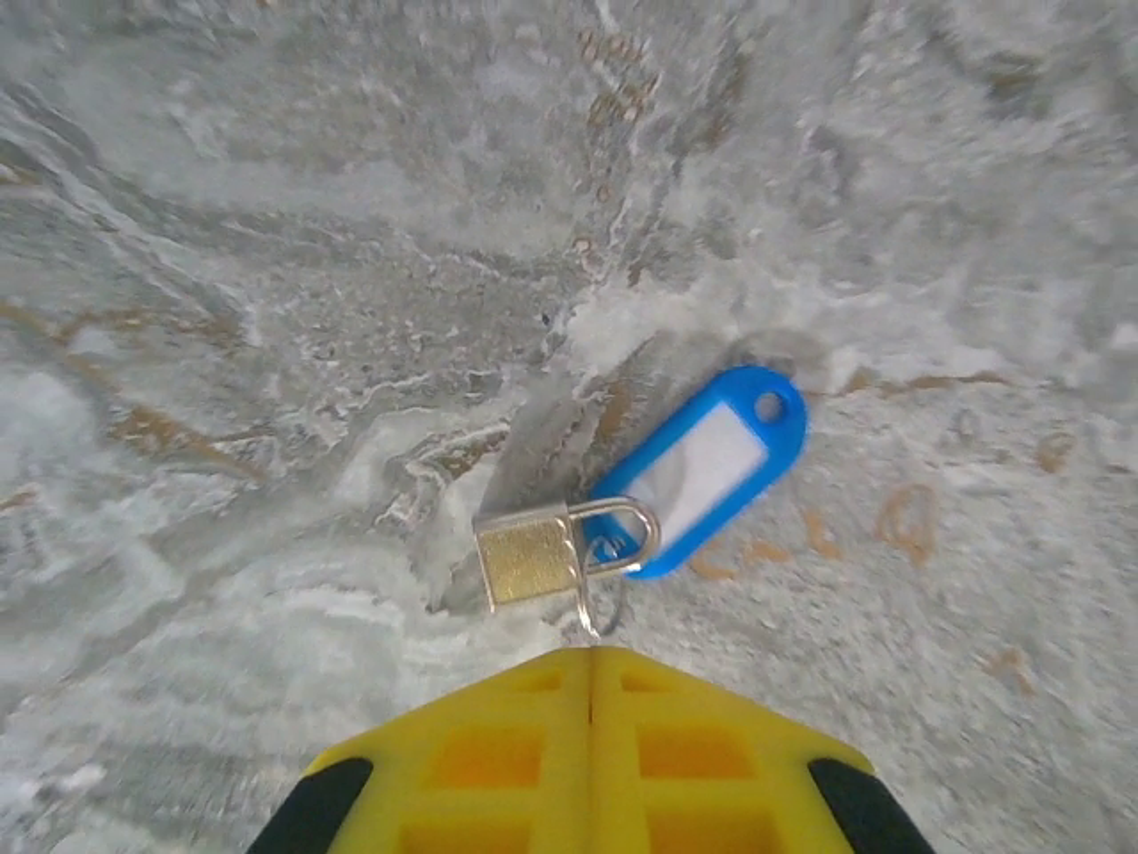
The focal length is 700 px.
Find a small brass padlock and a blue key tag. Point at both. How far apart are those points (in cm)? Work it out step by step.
Small brass padlock: pixel (530, 550), depth: about 12.5 cm
Blue key tag: pixel (733, 440), depth: about 13.3 cm
Gap in the image plane: about 4.3 cm
Depth gap = 13.3 - 12.5 = 0.8 cm
Straight-line distance = sqrt(gap in the image plane^2 + depth gap^2) = sqrt(4.3^2 + 0.8^2) = 4.4 cm
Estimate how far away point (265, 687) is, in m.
0.130
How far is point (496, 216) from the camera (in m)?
0.123
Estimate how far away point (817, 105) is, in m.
0.126
